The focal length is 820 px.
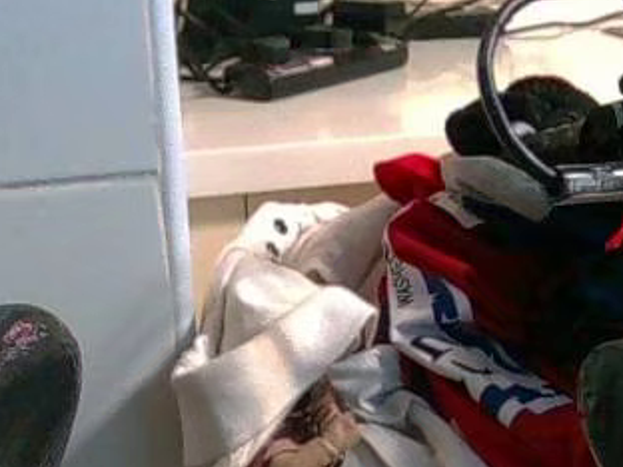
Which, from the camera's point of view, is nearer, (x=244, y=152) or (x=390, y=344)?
(x=390, y=344)

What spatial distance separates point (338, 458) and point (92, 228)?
0.143 metres

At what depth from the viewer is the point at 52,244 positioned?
34.6 centimetres

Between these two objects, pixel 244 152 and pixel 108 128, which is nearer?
pixel 108 128

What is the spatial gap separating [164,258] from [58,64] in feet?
0.313

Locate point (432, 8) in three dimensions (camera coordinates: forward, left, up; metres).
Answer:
(1.089, -0.155, 0.289)

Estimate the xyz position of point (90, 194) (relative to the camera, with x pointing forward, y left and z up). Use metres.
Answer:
(0.343, 0.094, 0.016)

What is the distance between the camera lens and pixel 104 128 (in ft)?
1.098

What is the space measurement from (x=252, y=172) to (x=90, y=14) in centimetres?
29.0

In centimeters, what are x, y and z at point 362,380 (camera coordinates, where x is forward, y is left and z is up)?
(35.2, -2.2, -6.4)

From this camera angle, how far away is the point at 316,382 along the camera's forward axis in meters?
0.338

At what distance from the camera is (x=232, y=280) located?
1.248ft

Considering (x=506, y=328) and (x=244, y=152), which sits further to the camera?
(x=244, y=152)

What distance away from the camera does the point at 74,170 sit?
337mm

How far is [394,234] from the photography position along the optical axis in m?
0.374

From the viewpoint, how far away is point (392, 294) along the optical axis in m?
0.374

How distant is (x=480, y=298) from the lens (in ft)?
1.165

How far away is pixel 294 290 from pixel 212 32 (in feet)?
1.925

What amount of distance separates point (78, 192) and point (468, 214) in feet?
0.560

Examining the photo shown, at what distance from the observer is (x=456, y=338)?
350mm

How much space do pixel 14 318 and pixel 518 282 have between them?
30.3 centimetres
